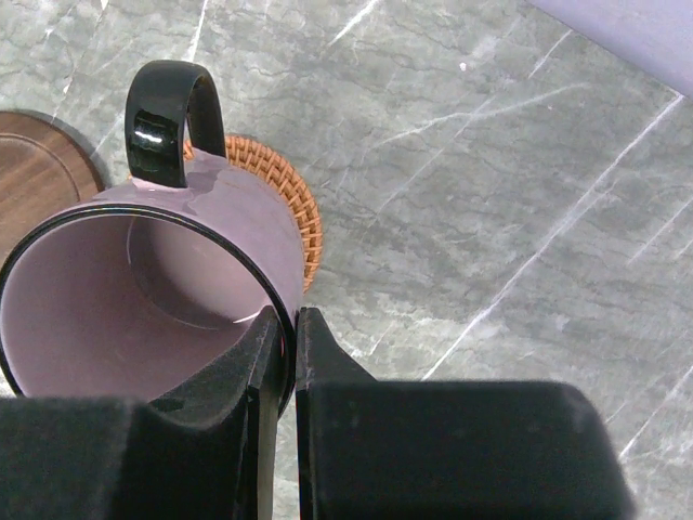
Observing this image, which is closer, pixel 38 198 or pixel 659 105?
pixel 38 198

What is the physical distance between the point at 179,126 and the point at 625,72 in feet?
0.773

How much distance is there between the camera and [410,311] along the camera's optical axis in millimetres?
245

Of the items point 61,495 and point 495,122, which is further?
point 495,122

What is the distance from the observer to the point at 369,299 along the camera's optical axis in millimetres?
241

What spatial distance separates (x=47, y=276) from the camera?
0.129 m

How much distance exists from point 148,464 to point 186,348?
0.137 meters

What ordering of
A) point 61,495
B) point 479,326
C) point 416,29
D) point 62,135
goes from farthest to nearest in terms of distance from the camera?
point 479,326 → point 416,29 → point 62,135 → point 61,495

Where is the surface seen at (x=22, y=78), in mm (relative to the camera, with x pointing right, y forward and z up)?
(-151, 206, 85)

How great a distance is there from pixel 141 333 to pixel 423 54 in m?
0.182

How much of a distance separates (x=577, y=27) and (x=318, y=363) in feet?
0.769

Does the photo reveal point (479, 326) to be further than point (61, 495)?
Yes

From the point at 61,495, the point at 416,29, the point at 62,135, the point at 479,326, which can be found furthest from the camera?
the point at 479,326

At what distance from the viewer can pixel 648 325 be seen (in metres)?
0.266

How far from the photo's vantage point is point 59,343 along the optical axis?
13.3 cm

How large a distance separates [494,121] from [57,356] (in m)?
0.216

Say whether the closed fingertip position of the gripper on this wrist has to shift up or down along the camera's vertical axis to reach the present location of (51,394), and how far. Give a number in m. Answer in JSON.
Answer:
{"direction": "down", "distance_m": 0.020}

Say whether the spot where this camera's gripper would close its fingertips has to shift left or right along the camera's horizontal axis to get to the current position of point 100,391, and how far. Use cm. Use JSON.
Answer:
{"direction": "left", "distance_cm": 5.7}

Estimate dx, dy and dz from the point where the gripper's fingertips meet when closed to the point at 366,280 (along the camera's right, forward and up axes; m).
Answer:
(0.027, 0.092, 0.008)

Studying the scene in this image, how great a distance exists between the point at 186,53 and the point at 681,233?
27.1cm

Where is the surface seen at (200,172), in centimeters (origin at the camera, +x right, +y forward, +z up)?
(-4.4, 13.7, 2.6)

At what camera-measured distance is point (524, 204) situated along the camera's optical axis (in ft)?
0.813

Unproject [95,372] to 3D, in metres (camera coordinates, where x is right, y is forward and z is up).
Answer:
(-0.077, 0.139, -0.035)

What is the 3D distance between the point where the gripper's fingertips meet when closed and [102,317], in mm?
63

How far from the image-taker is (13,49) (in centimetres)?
20.4

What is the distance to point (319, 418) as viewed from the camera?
0.033m

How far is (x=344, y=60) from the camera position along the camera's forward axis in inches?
8.93
